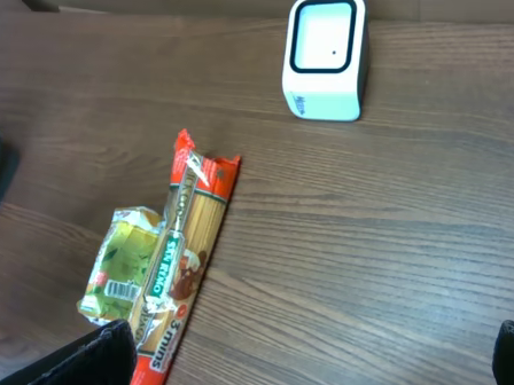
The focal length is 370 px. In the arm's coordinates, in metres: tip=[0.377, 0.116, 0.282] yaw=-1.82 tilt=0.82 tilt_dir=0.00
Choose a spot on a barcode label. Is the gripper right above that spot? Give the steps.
Barcode label: at (117, 290)
Where the gripper would land: (390, 343)
Error right in the picture ≈ -0.293 m
Error up in the picture ≈ 0.052 m
Picture right, in the arm's axes = (cos(yaw), sin(yaw)) = (cos(-1.82), sin(-1.82)) = (-0.247, -0.969)
Picture up, in the arm's axes = (-sin(yaw), cos(yaw)) = (0.969, -0.247)
Move = error right × picture right + error up × picture up = -0.293 × (-0.247, -0.969) + 0.052 × (0.969, -0.247) = (0.123, 0.271) m
New position = tip + move = (0.377, 0.116) + (0.123, 0.271) = (0.500, 0.387) m
Distance to move = √(0.123² + 0.271²) = 0.298 m
Lined up (within 0.02 m)? 0.298 ≥ 0.02, so no
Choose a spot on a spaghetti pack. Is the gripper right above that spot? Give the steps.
Spaghetti pack: at (156, 248)
Where the gripper would land: (390, 343)
Error right in the picture ≈ -0.244 m
Error up in the picture ≈ 0.097 m
Picture right, in the arm's axes = (cos(yaw), sin(yaw)) = (cos(-1.82), sin(-1.82)) = (-0.247, -0.969)
Picture up, in the arm's axes = (-sin(yaw), cos(yaw)) = (0.969, -0.247)
Move = error right × picture right + error up × picture up = -0.244 × (-0.247, -0.969) + 0.097 × (0.969, -0.247) = (0.154, 0.212) m
New position = tip + move = (0.377, 0.116) + (0.154, 0.212) = (0.531, 0.328) m
Distance to move = √(0.154² + 0.212²) = 0.262 m
Lined up (within 0.02 m)? 0.262 ≥ 0.02, so no
